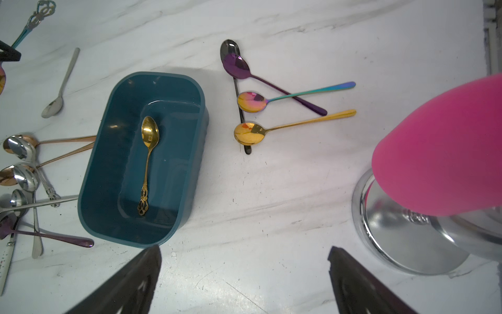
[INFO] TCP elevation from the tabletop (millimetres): 197
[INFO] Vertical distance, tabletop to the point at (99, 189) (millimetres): 44
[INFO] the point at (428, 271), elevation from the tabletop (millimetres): 20
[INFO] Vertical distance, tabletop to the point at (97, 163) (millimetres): 58
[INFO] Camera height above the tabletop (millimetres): 299
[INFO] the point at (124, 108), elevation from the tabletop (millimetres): 42
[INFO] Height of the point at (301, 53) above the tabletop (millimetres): 0
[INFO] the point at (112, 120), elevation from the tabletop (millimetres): 54
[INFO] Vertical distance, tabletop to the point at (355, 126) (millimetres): 0
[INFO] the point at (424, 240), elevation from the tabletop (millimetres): 22
